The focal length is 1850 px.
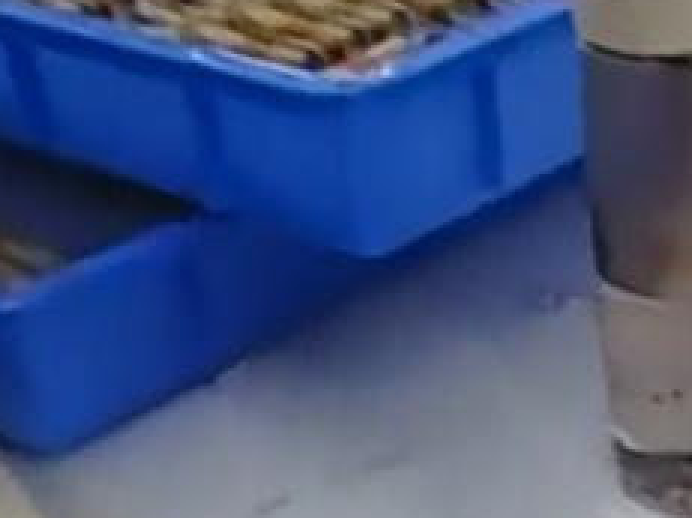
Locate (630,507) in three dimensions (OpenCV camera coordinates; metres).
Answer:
(0.097, 0.085, 0.629)

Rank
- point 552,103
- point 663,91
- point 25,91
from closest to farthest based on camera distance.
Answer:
point 663,91 < point 552,103 < point 25,91

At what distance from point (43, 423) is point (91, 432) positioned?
0.90 inches

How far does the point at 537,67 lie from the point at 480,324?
12.6 centimetres

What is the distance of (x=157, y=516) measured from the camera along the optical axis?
66.1 centimetres

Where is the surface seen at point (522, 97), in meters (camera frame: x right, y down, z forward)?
(0.063, -0.058, 0.663)

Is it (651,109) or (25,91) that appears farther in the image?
(25,91)

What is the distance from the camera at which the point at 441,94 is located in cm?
64.8

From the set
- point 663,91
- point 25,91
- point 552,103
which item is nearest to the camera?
point 663,91

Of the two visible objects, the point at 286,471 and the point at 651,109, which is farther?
the point at 286,471

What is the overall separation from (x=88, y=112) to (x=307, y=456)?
171 mm

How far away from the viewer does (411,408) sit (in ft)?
2.30

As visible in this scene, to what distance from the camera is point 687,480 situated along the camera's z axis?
2.170 feet

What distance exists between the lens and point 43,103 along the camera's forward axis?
2.517ft

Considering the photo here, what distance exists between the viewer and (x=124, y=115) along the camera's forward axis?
72.1cm

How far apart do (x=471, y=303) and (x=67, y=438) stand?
17.0 cm

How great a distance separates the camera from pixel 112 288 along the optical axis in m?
0.69

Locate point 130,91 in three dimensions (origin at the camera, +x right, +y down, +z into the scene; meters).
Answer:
(-0.081, -0.064, 0.709)

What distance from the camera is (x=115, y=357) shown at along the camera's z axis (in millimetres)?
700

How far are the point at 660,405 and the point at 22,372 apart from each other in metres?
0.23

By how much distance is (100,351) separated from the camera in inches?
27.21

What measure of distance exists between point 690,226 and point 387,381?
17.5cm
